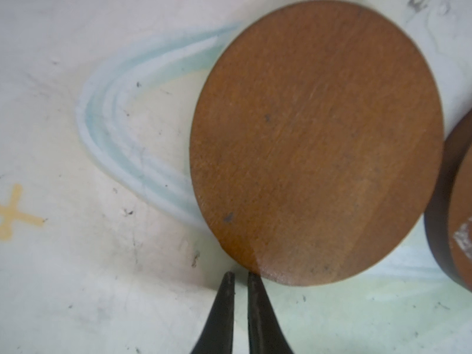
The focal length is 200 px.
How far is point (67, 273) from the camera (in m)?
0.089
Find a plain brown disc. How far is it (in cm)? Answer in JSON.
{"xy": [317, 130], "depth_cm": 7.9}
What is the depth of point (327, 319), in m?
0.106
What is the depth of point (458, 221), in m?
0.092
